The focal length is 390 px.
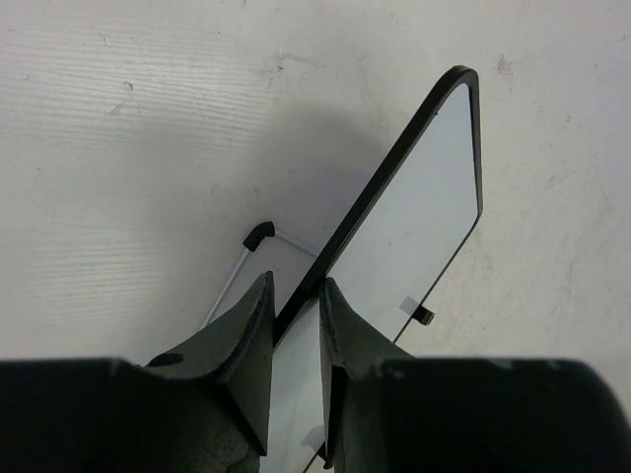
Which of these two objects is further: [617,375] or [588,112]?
[617,375]

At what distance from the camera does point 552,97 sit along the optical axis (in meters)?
0.346

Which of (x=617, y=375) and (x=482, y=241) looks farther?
(x=617, y=375)

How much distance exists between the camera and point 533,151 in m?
0.356

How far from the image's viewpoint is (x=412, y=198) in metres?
0.175

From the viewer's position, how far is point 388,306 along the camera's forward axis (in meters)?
0.239

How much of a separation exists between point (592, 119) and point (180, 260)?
0.397m

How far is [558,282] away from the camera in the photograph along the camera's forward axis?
1.364 feet

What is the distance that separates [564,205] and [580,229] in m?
0.041

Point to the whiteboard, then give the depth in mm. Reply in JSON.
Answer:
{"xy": [424, 207], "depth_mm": 193}

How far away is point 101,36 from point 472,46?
26.6 centimetres

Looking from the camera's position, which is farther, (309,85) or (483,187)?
(483,187)

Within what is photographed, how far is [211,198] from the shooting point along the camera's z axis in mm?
268

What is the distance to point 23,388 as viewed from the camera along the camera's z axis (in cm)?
3.2

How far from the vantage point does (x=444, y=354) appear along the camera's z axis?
0.385 meters

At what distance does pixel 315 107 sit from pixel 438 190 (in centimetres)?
12.3

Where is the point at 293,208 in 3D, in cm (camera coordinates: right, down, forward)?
(-1.5, -2.4, 29.0)

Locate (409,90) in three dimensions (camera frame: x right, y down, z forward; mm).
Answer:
(74, -116, 297)
